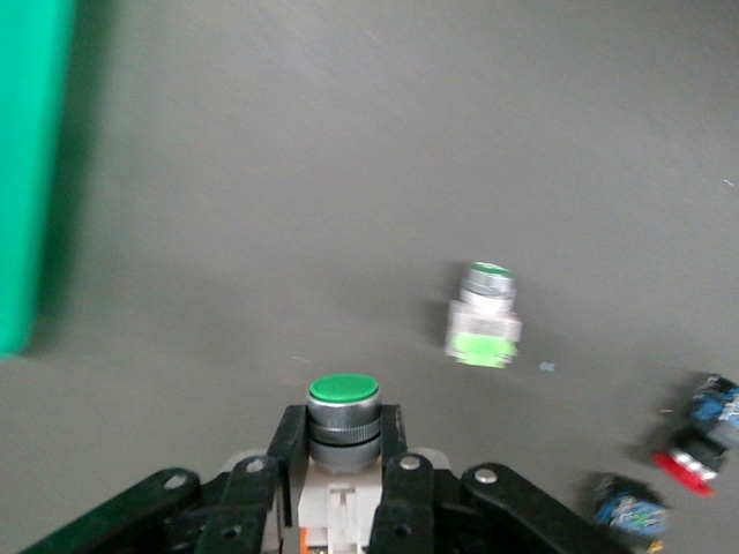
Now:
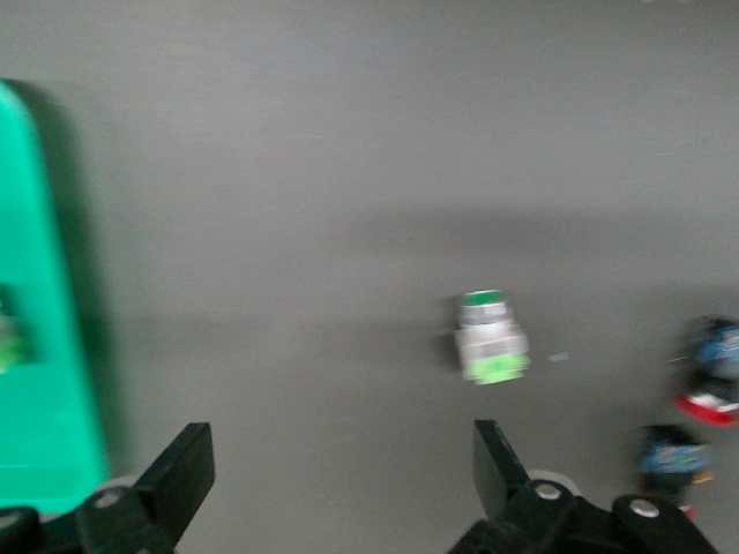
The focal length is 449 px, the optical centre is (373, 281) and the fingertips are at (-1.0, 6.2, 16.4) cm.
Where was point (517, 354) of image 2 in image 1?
[507, 341]
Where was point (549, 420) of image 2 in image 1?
[513, 430]
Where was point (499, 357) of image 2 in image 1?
[488, 337]
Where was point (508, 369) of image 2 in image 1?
[493, 355]
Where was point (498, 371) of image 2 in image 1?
[482, 354]
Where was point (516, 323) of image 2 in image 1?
[516, 313]
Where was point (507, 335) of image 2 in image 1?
[504, 316]
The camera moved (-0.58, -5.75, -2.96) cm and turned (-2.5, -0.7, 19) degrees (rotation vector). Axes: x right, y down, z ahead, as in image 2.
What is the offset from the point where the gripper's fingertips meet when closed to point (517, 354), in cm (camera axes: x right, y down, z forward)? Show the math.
Same point in image 1: (507, 341)
Lens distortion: small
Corrected for the turn = (507, 341) rotated by (2.5, 0.7, -19) degrees = (522, 274)
Disparity in y = 274 − 354 = -80 px
Pixels from centre = 274 − 281 = -7 px
Depth = (focal length × move down − pixels from centre × move ahead) / disparity = (449 × (-5.75) − (-7) × (-2.96)) / (-80) = (-2581.75 − 20.72) / (-80) = -2602.47 / (-80) = 32.5 cm
Right of the camera = (x − centre x) × depth / focal length = (517 − 373) × 32.5 / 449 = 10.4 cm
Down from the camera = (y − centre y) × depth / focal length = (354 − 281) × 32.5 / 449 = 5.3 cm
From the fingertips = (right, down, depth) − fingertips = (10.4, 5.3, 32.5) − (-1.0, 6.2, 16.4) = (11.4, -0.9, 16.1) cm
Would the fingertips close on that exact spot? no
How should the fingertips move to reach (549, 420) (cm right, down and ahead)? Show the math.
Same point in image 1: (513, 430)
Lens distortion: small
Corrected for the turn = (513, 430) rotated by (2.5, 0.7, -19) degrees = (555, 356)
Disparity in y = 356 − 420 = -64 px
Pixels from centre = 356 − 281 = 75 px
Depth = (focal length × move down − pixels from centre × move ahead) / disparity = (449 × (-5.75) − 75 × (-2.96)) / (-64) = (-2581.75 − (-222)) / (-64) = -2359.75 / (-64) = 36.9 cm
Right of the camera ≈ 14.6 cm
Down from the camera ≈ 11.5 cm
From the fingertips = (right, down, depth) − fingertips = (14.6, 11.5, 36.9) − (-1.0, 6.2, 16.4) = (15.6, 5.3, 20.5) cm
Would the fingertips close on that exact spot? no
